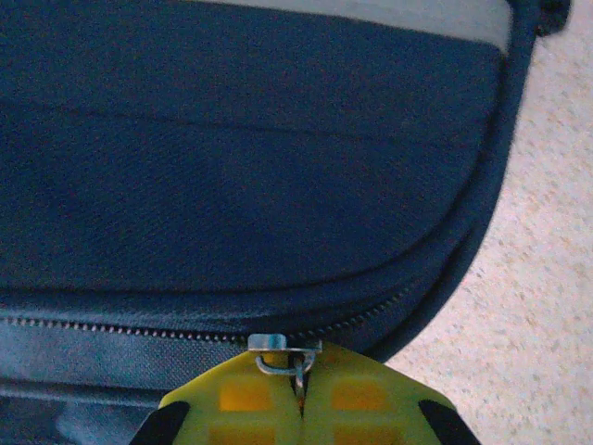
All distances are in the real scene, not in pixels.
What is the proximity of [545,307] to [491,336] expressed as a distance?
0.042 meters

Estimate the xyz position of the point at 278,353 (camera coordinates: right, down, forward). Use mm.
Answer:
(-4, 29, 83)

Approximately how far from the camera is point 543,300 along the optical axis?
23.9 cm

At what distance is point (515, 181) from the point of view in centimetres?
22.2

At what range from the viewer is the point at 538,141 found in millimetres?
220

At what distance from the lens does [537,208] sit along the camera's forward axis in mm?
227

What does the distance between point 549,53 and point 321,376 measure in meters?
0.240

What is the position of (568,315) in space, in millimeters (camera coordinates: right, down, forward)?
(184, 61, 243)

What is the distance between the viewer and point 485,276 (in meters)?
0.231

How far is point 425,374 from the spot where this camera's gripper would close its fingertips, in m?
0.178

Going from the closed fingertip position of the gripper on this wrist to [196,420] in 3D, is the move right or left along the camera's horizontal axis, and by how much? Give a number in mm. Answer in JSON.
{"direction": "left", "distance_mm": 18}

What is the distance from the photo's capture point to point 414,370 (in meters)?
0.236

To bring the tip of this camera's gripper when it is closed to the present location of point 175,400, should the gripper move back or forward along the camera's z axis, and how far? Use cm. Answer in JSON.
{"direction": "back", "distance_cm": 2.9}

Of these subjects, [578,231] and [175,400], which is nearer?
[175,400]

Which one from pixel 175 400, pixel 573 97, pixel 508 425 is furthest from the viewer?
pixel 508 425

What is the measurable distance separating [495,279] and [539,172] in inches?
2.83

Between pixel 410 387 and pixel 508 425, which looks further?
pixel 508 425

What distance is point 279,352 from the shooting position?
8.3 cm

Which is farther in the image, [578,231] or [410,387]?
[578,231]

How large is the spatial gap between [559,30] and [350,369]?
0.798 feet

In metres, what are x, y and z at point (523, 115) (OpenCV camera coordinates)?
(0.135, -0.067, 0.216)

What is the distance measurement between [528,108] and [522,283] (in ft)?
0.360

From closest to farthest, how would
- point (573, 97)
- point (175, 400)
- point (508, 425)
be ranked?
point (175, 400) < point (573, 97) < point (508, 425)

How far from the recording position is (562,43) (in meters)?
0.212

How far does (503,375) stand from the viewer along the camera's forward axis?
0.245 m

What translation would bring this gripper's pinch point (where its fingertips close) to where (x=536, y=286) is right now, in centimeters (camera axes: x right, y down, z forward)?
(15.5, 0.5, 14.4)

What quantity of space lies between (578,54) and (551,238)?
112mm
